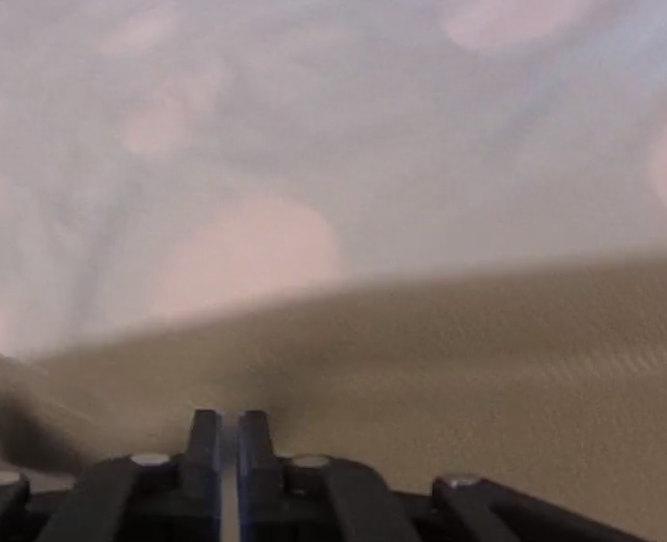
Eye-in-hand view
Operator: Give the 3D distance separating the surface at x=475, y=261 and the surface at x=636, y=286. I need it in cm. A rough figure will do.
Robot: 6 cm.
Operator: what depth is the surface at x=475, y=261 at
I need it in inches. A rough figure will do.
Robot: 9 in.
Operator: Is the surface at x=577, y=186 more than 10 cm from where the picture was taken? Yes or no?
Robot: Yes.
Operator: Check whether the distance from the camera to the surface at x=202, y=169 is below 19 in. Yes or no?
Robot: Yes.
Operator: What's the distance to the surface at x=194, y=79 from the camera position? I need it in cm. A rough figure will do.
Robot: 38 cm.
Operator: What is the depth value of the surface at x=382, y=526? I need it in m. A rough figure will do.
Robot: 0.08 m.
